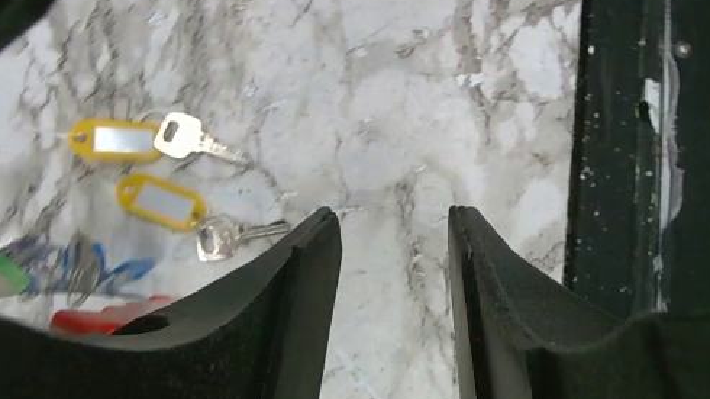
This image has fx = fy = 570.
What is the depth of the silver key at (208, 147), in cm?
31.7
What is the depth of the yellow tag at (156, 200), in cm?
31.0
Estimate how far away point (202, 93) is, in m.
0.33
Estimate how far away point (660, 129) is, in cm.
40.9
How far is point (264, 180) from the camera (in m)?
0.33
